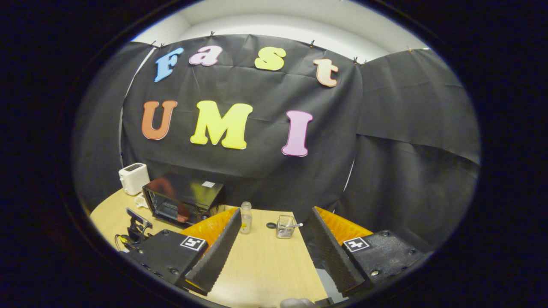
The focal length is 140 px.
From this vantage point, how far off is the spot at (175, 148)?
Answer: Around 0.675 m.
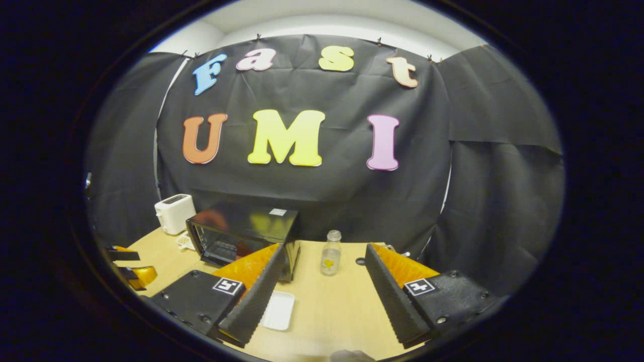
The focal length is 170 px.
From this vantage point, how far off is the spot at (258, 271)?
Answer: Around 0.094 m.
